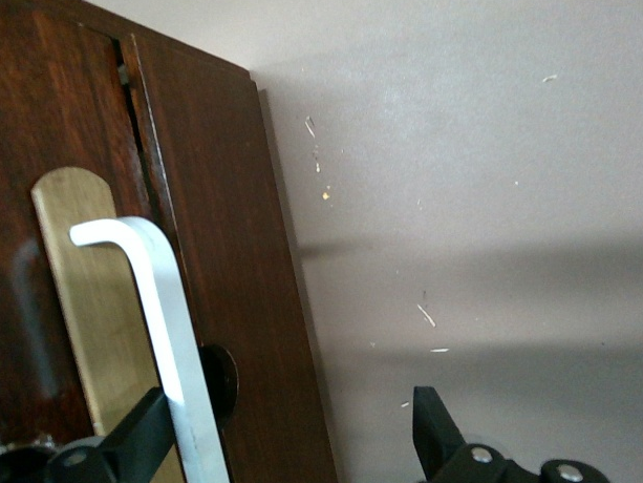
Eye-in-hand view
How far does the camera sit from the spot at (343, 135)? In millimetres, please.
258 millimetres from the camera.

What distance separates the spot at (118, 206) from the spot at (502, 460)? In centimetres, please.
15.8 centimetres or so.

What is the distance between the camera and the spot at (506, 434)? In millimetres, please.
249 millimetres, roughly.

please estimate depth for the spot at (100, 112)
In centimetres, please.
It's 16.3 centimetres away.

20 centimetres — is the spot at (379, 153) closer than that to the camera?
No.

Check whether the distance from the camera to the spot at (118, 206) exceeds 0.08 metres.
Yes.

